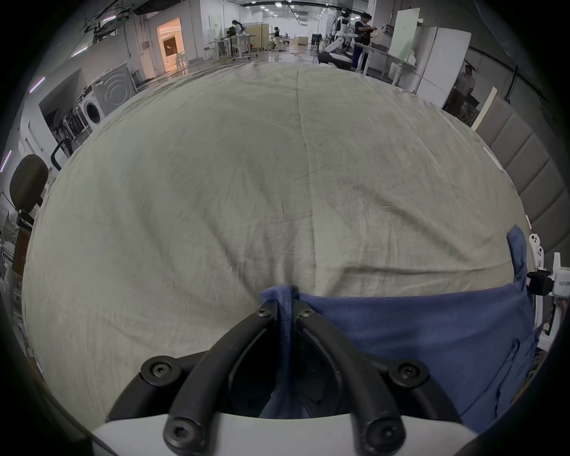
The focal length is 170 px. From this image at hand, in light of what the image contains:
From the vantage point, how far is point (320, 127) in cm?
18.6

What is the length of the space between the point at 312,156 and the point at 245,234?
103mm

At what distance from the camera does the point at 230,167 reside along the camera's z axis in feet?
0.479

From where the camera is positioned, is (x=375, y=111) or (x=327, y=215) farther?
(x=375, y=111)

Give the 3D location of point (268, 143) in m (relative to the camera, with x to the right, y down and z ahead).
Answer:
(-0.018, -0.090, 0.164)

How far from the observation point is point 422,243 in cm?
11.8

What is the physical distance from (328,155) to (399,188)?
0.082 m

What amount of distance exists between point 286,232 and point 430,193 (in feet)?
0.590

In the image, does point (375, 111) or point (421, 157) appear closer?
point (421, 157)

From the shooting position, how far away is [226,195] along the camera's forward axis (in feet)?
0.430

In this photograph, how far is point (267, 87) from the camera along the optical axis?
26.4 centimetres

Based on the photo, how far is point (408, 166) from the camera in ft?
0.544

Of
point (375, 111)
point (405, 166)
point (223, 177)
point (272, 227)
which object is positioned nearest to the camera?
point (272, 227)

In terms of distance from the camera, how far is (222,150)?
0.159m

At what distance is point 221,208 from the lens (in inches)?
4.94

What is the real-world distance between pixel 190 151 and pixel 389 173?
0.223 m

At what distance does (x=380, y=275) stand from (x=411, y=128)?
308mm

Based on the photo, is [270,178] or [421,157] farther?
[421,157]

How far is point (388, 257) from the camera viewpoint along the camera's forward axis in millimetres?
112

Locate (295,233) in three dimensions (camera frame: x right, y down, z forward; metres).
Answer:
(0.007, 0.003, 0.118)

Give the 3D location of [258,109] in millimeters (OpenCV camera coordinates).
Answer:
(-40, -176, 207)

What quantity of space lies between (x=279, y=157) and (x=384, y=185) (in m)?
0.106

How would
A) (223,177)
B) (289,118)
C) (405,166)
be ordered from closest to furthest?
(223,177)
(405,166)
(289,118)
